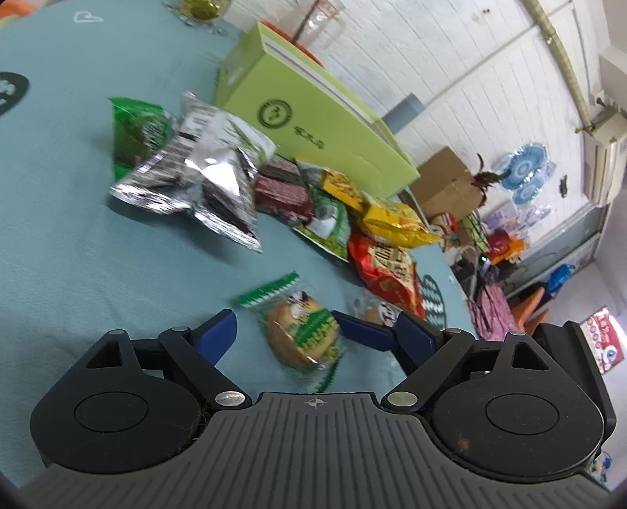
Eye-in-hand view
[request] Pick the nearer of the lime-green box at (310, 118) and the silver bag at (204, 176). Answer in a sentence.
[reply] The nearer to the camera, of the lime-green box at (310, 118) and the silver bag at (204, 176), is the silver bag.
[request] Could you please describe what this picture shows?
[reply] A black gripper with blue pads is positioned around a wrapped round snack on a blue-green surface, with more colourful packets, a box and assorted clutter beyond it.
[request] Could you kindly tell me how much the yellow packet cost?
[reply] I'm afraid the photo can't tell me its price.
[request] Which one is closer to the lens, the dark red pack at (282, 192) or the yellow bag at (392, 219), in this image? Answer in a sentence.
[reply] The dark red pack at (282, 192) and the yellow bag at (392, 219) differ in depth, and the closer of them is the dark red pack.
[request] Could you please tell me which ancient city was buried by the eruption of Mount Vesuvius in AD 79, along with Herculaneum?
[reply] Pompeii.
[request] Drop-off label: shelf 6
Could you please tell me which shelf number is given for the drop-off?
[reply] The drop-off is shelf 6.
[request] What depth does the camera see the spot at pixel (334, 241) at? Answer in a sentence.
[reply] The spot at pixel (334, 241) sits 27.1 cm from the camera.
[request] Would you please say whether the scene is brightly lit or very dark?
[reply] Brightly lit.
